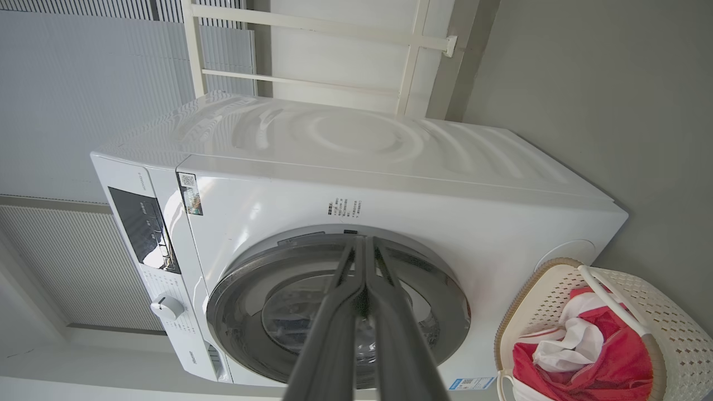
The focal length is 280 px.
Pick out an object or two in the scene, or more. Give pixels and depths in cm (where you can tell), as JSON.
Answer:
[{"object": "dark control panel", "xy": [142, 229], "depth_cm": 45.5}, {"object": "washing machine door", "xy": [446, 311], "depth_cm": 49.2}, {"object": "clothes", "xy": [613, 362], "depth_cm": 37.9}, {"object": "grey floor", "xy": [585, 82], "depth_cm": 52.6}, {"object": "basket", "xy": [670, 324]}, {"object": "white dial", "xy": [166, 307], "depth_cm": 53.3}]

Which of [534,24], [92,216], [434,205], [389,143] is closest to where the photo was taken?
[434,205]

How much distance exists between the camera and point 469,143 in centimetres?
61.0

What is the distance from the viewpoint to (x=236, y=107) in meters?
0.63

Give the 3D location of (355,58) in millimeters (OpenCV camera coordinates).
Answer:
(-2, -603, 1145)

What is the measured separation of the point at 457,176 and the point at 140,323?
7.957ft

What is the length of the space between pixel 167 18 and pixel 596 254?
1.52m

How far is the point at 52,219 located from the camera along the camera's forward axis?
143.4 centimetres

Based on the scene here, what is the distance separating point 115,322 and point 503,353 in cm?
251.7

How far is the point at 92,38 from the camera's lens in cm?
104.2

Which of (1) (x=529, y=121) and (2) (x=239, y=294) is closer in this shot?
(2) (x=239, y=294)

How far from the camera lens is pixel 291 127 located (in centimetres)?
56.3

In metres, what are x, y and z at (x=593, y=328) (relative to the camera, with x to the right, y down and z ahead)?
(0.365, 0.197, 0.406)

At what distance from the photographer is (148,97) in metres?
1.17

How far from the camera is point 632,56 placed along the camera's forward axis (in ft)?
1.41

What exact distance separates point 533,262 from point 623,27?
1.443 feet

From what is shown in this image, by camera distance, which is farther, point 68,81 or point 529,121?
point 68,81

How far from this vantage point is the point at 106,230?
148.4 centimetres
